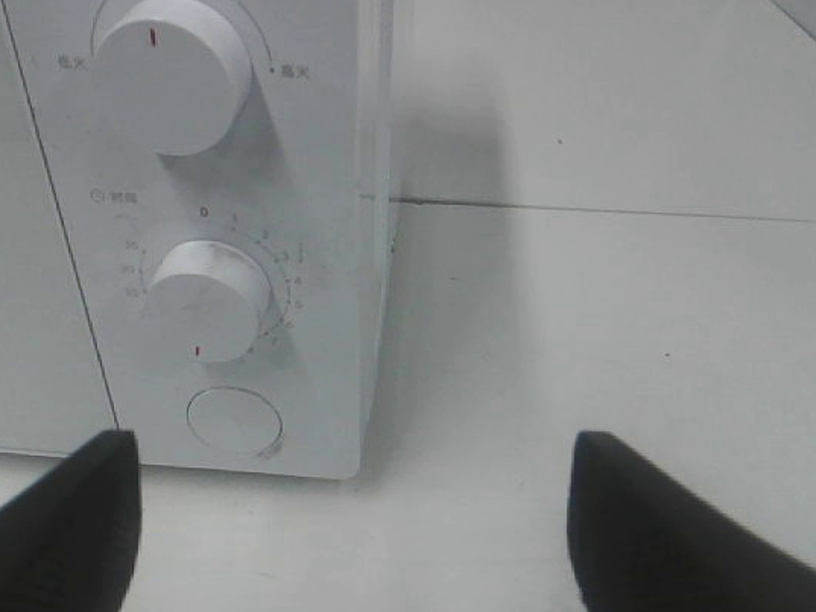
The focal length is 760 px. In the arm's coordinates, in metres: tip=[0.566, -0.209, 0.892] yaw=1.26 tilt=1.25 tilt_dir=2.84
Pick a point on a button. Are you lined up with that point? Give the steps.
Button: at (231, 421)
Where the gripper would land if lowered straight down: below the picture
Error right in the picture ≈ -0.047 m
Error up in the picture ≈ 0.115 m
Picture right, in the arm's axes = (cos(yaw), sin(yaw)) = (cos(1.26), sin(1.26)) = (0.306, 0.952)
Picture up, in the arm's axes = (-sin(yaw), cos(yaw)) = (-0.952, 0.306)
Move = error right · picture right + error up · picture up = -0.047 · (0.306, 0.952) + 0.115 · (-0.952, 0.306) = (-0.124, -0.010) m
New position = tip + move = (0.566, -0.209) + (-0.124, -0.010) = (0.442, -0.219) m
Distance to move = √((-0.124)² + (-0.010)²) = 0.124 m
Lined up (within 0.02 m)? 0.124 ≥ 0.02, so no
